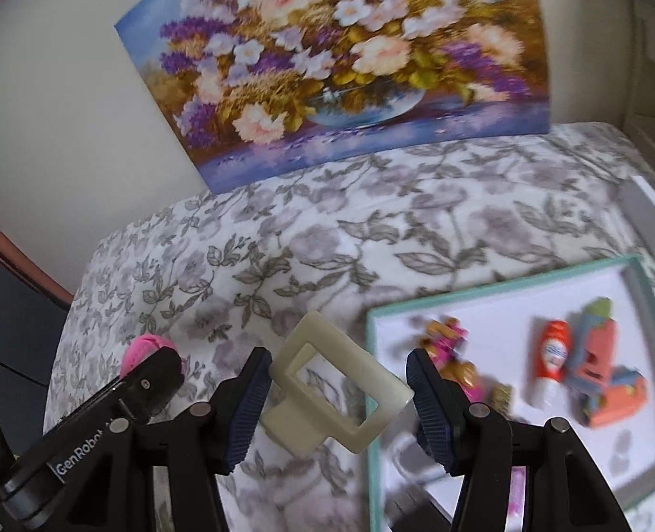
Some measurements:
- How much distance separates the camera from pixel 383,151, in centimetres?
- 41 cm from the camera.
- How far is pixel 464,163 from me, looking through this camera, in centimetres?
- 34 cm or so.
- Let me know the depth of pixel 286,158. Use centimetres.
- Close to 44 cm.
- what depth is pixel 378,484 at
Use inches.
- 7 in or so.
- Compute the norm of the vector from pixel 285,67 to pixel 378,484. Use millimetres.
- Best guess: 472 mm.
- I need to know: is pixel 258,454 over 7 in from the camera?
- yep
